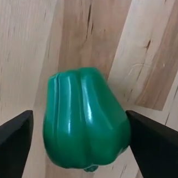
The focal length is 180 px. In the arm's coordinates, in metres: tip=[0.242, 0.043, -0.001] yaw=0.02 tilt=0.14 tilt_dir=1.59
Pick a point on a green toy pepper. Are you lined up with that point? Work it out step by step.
Green toy pepper: pixel (84, 123)
Spot straight below the gripper: (82, 119)
Gap right in the picture: about -0.002 m
Gap up in the picture: about 0.008 m, ignoring height (the point only appears below the landing spot because of the viewpoint)
Picture right, in the arm's axes = (cos(yaw), sin(yaw)) = (cos(0.02), sin(0.02)) = (1.000, 0.020)
Picture up, in the arm's axes = (-sin(yaw), cos(yaw)) = (-0.020, 1.000)
Move = gap right * picture right + gap up * picture up = -0.002 * (1.000, 0.020) + 0.008 * (-0.020, 1.000) = (-0.002, 0.008) m
Target = tip + move = (0.242, 0.043) + (-0.002, 0.008) = (0.240, 0.051) m
Length of the move = sqrt((-0.002)^2 + 0.008^2) = 0.008 m
Lined up (within 0.02 m)? 0.008 < 0.02, so yes
